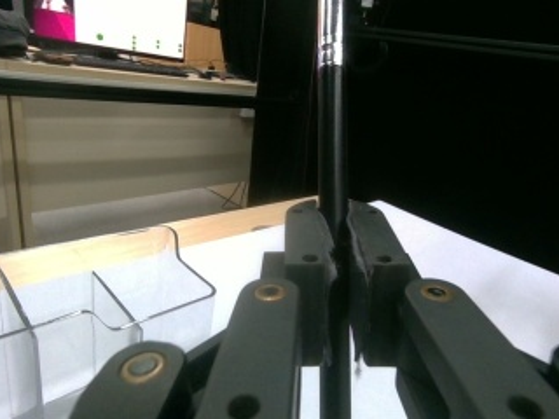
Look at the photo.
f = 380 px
- What's the depth of the spot at pixel (177, 280) in this frame?
[A] 0.16 m [B] 0.23 m
- B
- Checking: how far is the spot at pixel (53, 144) from my camera right now?
[A] 1.36 m [B] 0.63 m
- A
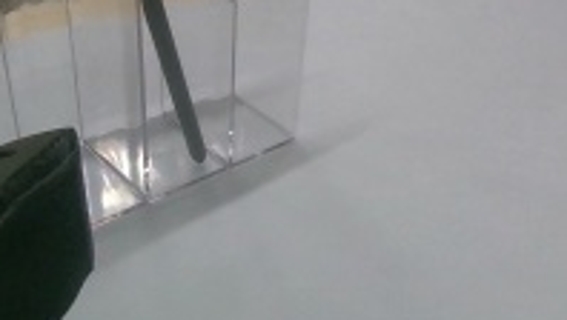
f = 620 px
- What's the depth of the spot at pixel (279, 292) in this frame?
[A] 0.23 m [B] 0.11 m [C] 0.05 m [D] 0.03 m
- A
- Checking: how far is the spot at pixel (534, 227) from my camera right now?
[A] 1.24 m [B] 0.58 m [C] 0.27 m
- C
